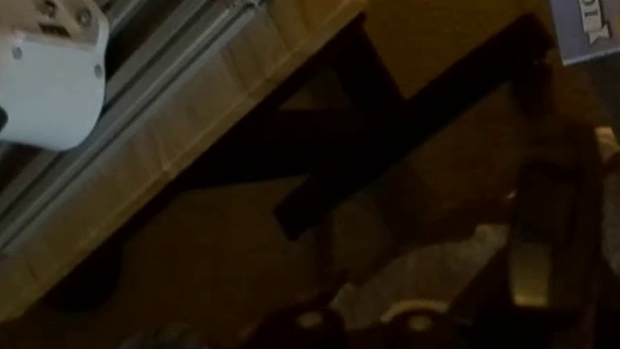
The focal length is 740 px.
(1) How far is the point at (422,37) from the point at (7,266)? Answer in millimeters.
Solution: 793
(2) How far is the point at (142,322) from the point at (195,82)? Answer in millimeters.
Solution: 1263
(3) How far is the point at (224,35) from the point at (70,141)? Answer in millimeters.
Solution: 195
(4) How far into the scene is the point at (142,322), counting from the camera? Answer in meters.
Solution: 1.869
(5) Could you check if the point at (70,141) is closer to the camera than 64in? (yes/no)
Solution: Yes.
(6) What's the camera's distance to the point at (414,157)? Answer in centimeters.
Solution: 140.1
